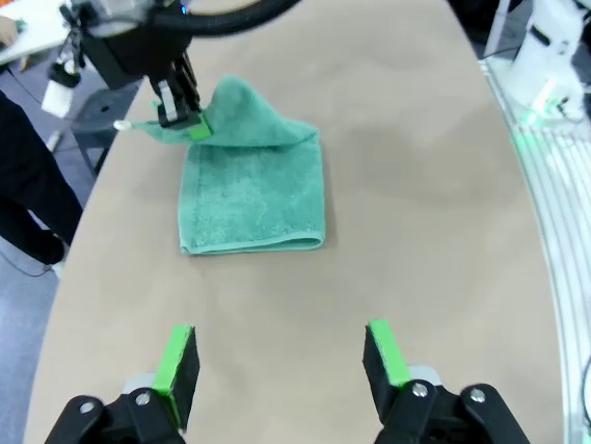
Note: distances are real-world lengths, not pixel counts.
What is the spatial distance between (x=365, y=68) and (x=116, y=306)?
1.667ft

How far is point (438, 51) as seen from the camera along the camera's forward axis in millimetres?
605

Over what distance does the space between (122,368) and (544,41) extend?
34.81 inches

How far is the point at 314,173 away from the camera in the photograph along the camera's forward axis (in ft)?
1.48

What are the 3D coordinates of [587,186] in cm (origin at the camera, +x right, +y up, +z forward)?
(59.9, 7.8, 60.7)

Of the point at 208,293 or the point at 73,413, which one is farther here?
the point at 208,293

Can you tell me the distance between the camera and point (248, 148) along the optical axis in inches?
18.96

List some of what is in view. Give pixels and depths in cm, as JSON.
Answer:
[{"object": "towel", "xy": [252, 192], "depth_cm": 44.6}]

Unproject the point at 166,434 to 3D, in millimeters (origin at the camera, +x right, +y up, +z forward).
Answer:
(-31, -51, 77)

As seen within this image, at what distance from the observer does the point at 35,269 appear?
1427mm

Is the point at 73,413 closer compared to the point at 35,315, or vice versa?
the point at 73,413

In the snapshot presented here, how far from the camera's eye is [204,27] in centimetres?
23.4

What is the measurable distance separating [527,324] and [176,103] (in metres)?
0.42

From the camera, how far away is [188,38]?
10.91 inches

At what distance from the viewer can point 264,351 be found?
14.05 inches

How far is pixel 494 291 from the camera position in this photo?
14.70 inches

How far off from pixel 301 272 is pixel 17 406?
150.5 cm

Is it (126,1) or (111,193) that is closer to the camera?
(126,1)
